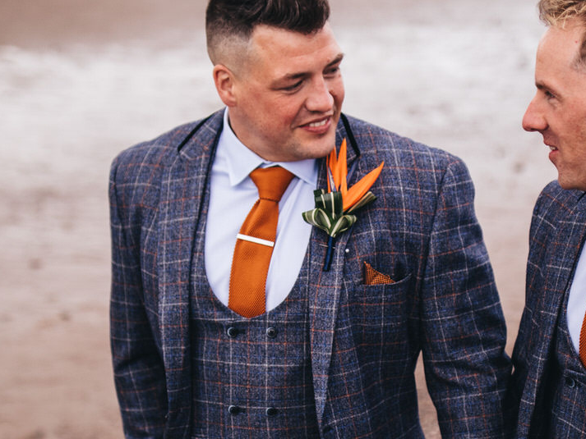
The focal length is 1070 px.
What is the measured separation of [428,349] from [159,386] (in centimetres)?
79

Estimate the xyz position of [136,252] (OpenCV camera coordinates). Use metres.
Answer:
(-0.43, 0.09, 2.97)

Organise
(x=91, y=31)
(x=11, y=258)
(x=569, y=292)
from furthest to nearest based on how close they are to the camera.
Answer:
(x=91, y=31)
(x=11, y=258)
(x=569, y=292)

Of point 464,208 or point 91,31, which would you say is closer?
point 464,208

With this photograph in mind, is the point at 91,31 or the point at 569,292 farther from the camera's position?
the point at 91,31

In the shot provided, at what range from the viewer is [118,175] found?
9.86 ft

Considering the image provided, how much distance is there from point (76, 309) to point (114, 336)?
4965mm

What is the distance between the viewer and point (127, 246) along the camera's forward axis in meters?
2.98

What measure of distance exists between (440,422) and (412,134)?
891 centimetres

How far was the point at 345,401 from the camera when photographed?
105 inches

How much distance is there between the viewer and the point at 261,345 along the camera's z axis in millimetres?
2694

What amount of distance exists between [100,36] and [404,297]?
14.7 meters

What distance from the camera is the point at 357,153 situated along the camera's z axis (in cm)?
281

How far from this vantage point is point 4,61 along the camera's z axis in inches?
603

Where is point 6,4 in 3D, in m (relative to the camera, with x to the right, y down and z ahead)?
(-4.92, -3.69, 19.08)

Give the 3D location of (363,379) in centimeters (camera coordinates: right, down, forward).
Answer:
(18, 41, 270)

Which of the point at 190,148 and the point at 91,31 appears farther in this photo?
the point at 91,31

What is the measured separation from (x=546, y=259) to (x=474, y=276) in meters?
0.23

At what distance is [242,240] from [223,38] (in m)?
0.51

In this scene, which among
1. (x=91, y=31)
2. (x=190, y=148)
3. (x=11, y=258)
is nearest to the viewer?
(x=190, y=148)

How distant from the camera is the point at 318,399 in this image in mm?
2613

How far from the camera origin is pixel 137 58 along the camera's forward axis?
49.9ft

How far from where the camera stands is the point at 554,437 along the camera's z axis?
2.54 m
